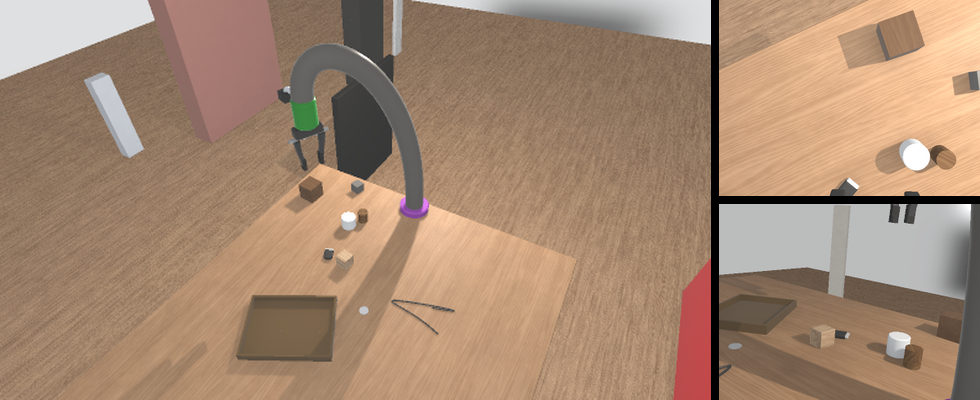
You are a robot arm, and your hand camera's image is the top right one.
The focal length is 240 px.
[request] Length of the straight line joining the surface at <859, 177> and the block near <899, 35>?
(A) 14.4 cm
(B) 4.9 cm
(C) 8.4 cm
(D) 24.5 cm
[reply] D
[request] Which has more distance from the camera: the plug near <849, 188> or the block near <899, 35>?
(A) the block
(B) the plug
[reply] B
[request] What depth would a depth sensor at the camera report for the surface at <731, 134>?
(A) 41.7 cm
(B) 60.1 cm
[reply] A
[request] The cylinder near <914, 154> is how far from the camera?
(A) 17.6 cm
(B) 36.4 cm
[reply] B
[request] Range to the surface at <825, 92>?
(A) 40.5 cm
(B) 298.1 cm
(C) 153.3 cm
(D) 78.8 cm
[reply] A
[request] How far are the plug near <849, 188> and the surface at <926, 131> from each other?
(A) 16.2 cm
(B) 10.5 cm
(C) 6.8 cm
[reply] A
